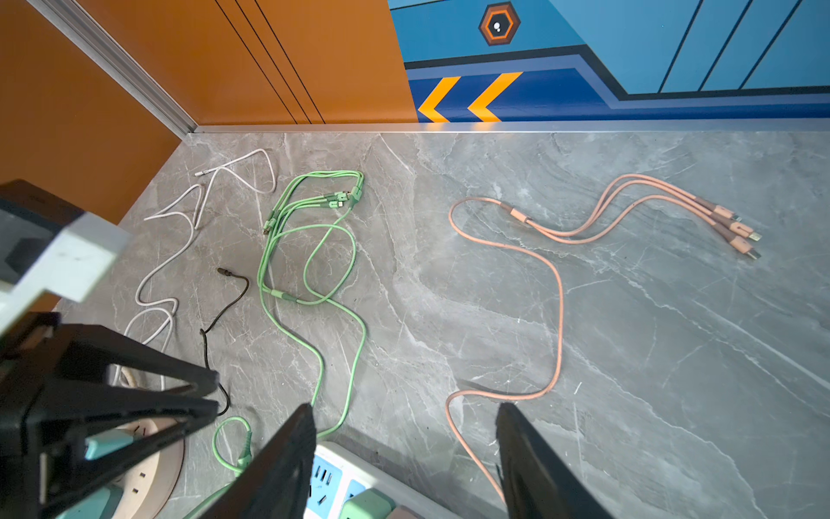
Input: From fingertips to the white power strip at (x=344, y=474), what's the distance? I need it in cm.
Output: The Euclidean distance from the gripper fingertips to the white power strip at (x=344, y=474) is 20.9 cm.
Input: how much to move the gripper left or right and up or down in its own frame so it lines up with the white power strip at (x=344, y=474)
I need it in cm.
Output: The alignment correction needed for the white power strip at (x=344, y=474) in gripper coordinates is 5.5 cm left and 18.4 cm down.
